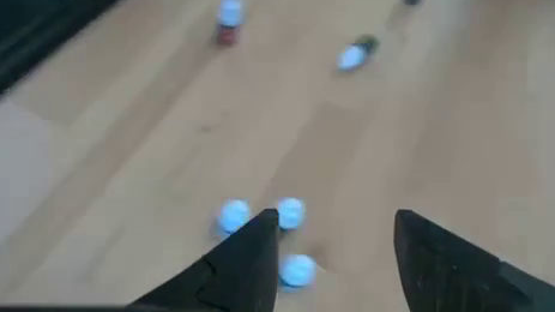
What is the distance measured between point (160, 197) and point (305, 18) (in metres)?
0.217

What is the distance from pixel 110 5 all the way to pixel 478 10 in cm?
39.0

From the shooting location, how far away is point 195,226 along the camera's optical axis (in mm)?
253

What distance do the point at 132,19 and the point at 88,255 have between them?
0.187 meters

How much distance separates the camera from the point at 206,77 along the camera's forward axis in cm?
31.2

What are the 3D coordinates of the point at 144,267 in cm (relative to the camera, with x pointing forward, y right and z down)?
(23.2, -7.8, 6.5)

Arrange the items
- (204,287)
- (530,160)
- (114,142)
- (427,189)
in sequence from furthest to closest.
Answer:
(530,160) > (427,189) > (114,142) > (204,287)

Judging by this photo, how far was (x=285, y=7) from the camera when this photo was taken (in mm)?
368

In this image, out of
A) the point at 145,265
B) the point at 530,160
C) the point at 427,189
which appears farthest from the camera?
the point at 530,160

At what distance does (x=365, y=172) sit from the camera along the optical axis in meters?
0.310

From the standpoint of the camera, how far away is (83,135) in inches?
10.31

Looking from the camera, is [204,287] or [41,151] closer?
[204,287]

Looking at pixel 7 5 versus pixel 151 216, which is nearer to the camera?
pixel 151 216

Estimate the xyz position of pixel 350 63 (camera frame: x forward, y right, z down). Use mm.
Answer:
(353, 66, -84)

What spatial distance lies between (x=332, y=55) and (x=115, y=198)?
0.220m

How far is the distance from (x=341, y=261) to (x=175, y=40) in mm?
215

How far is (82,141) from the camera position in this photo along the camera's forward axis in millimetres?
260

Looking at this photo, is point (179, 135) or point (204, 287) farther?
point (179, 135)

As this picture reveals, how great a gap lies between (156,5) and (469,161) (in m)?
0.300

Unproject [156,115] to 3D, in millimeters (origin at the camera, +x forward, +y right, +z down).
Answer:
(284, -86, -28)

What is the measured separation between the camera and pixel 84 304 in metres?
0.217

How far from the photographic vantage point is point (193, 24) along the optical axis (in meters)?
0.332

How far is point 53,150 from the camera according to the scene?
0.251 m
